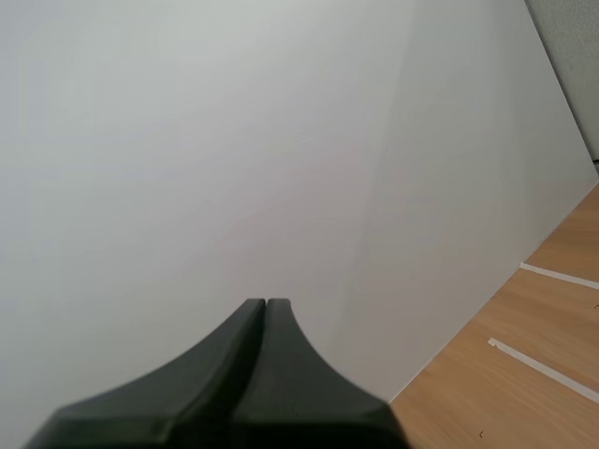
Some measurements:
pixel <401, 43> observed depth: 523mm
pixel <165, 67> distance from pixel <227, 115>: 87mm
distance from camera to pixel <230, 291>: 491mm
